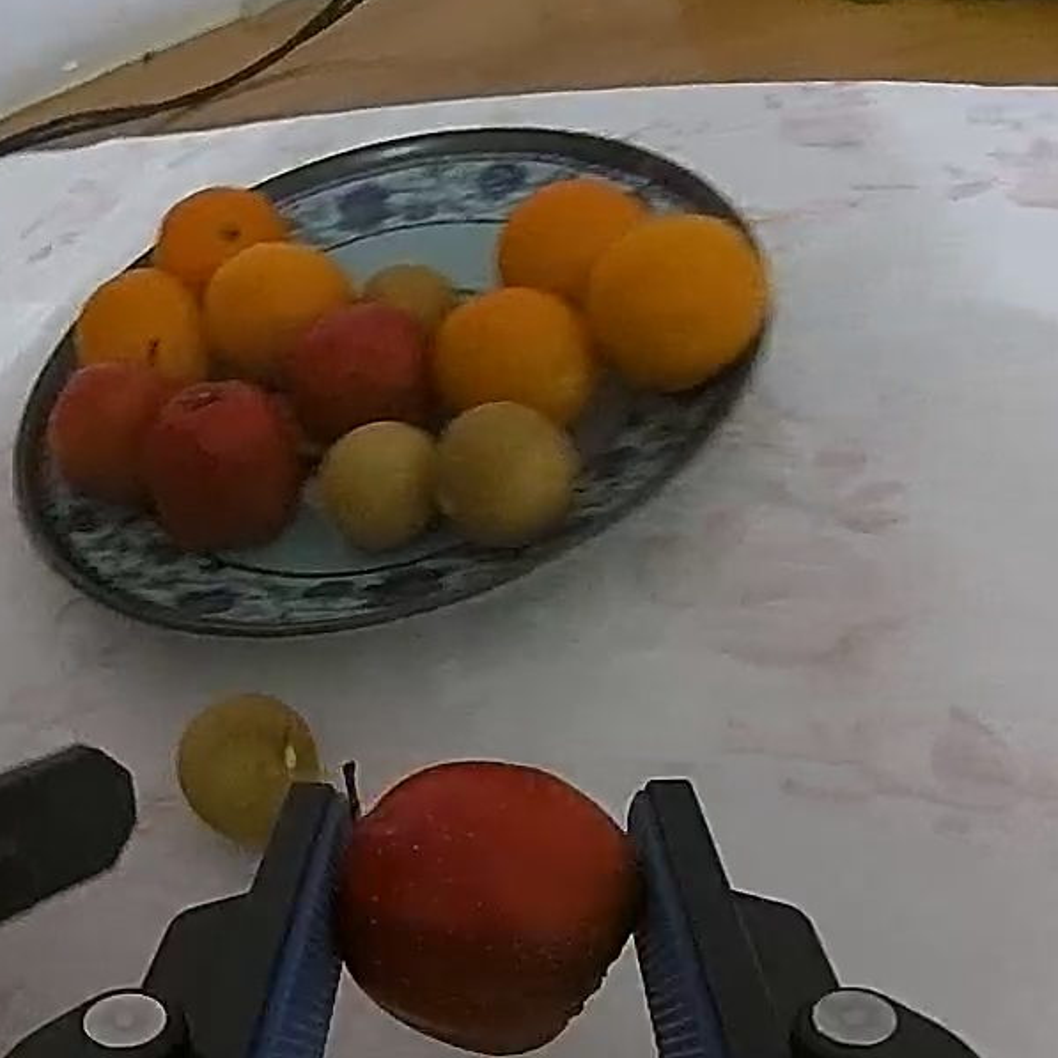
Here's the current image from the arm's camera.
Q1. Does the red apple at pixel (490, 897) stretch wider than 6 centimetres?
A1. No

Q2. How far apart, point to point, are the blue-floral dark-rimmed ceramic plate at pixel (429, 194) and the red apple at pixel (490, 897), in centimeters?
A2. Approximately 24 centimetres

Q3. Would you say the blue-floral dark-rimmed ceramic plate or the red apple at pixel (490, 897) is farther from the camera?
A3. The blue-floral dark-rimmed ceramic plate

